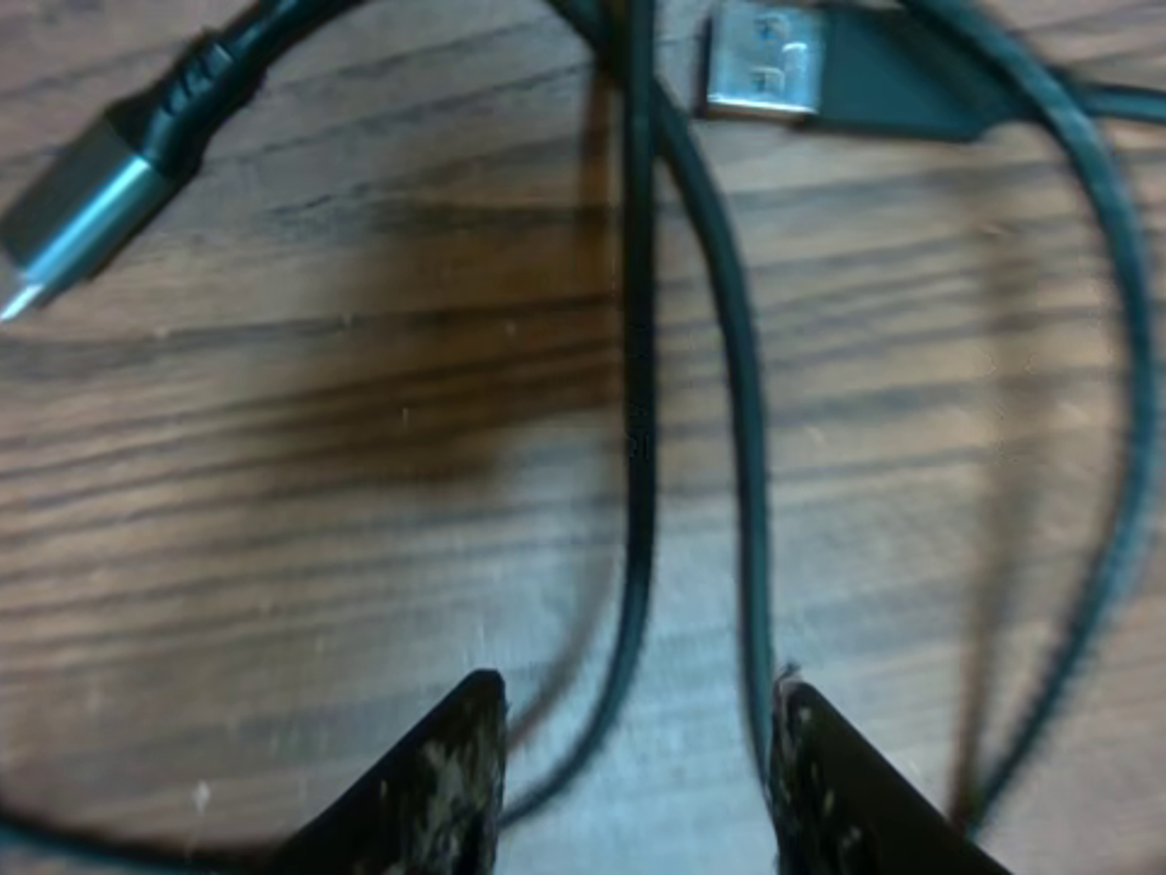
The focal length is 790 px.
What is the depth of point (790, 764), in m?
0.085
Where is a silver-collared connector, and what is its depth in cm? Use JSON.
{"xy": [763, 37], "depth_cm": 10.0}
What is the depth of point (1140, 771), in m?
0.147
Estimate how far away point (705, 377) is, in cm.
11.4
